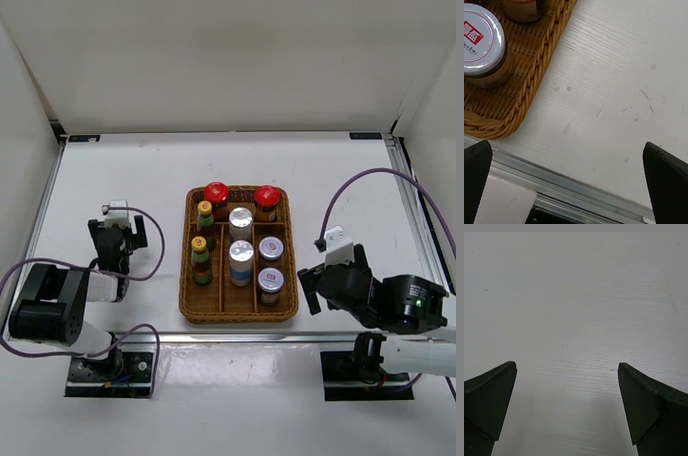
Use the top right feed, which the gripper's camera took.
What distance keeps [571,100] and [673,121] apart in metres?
0.146

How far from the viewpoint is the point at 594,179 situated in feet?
1.115

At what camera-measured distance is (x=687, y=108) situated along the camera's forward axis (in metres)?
0.355

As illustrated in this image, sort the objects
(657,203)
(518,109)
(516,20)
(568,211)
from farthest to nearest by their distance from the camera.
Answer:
1. (568,211)
2. (516,20)
3. (518,109)
4. (657,203)

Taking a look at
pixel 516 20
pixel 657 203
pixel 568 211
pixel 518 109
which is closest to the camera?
pixel 657 203

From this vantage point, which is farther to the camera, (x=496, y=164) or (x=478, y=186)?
(x=496, y=164)

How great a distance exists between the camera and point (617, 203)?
34.4cm

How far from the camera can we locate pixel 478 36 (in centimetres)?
22.2

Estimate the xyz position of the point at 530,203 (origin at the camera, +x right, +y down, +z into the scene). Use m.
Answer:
(-0.059, 0.117, 0.324)

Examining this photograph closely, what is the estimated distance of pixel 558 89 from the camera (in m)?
0.333

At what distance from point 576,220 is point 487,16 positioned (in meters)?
0.262

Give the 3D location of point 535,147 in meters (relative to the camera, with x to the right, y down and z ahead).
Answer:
(-0.052, 0.046, 0.330)

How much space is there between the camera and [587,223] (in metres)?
0.335

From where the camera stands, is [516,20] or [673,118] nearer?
[516,20]

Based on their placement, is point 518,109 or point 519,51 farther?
point 519,51

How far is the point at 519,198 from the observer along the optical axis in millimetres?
322

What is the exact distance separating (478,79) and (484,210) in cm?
17.1

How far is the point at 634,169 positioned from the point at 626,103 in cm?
9.1

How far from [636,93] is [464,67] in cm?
21.8

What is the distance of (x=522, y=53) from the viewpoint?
0.324m

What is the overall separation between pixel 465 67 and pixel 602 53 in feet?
0.595

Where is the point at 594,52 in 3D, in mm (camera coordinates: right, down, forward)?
(25, -79, 339)

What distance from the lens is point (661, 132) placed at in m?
0.351
